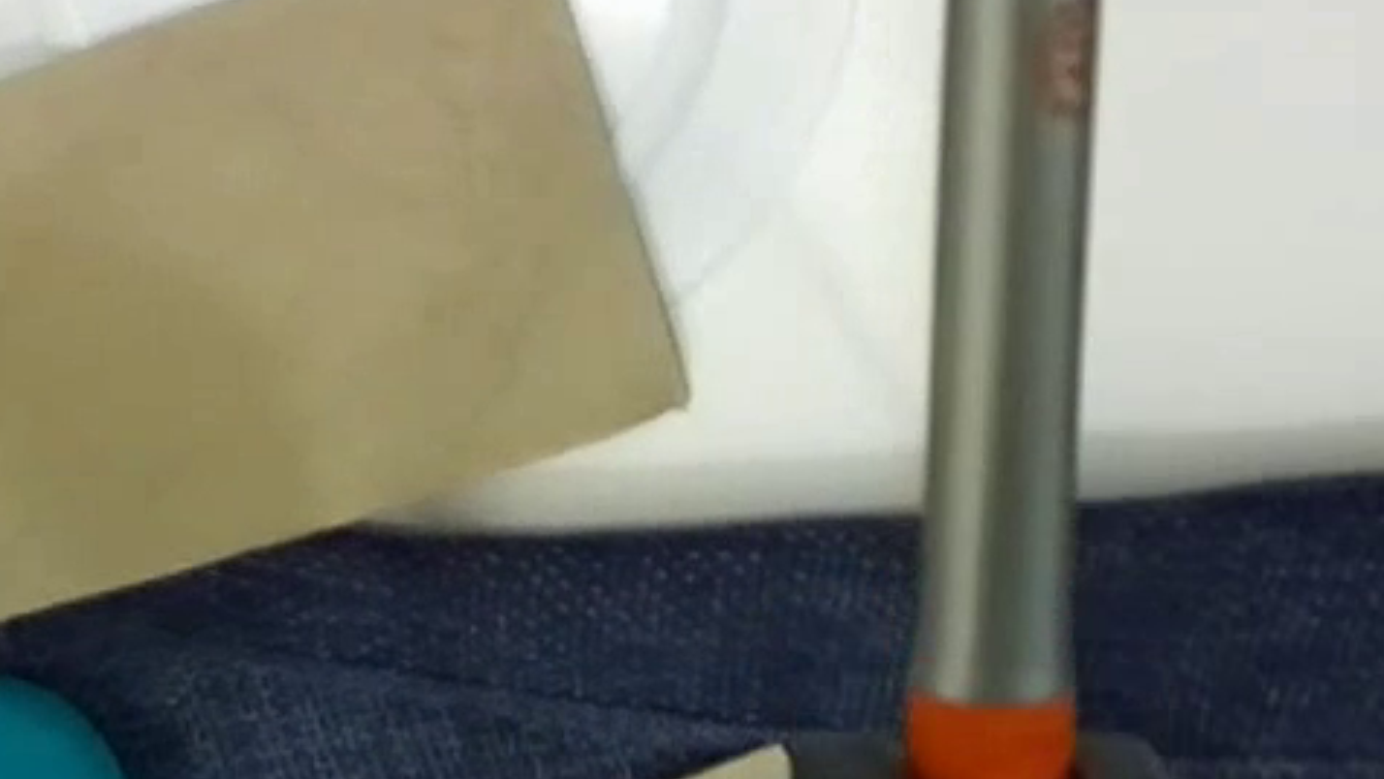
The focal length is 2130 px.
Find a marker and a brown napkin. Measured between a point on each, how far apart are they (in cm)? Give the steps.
Marker: at (995, 722), depth ≈ 16.0 cm
Brown napkin: at (248, 251), depth ≈ 42.4 cm
Offset across the image ≈ 12.9 cm
Depth offset = 42.4 − 16.0 = 26.4 cm
Total distance = √(offset across the image² + depth offset²) = √(12.9² + 26.4²) = 29.4 cm
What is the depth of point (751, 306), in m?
0.420
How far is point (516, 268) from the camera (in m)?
0.417
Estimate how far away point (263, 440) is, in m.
0.436
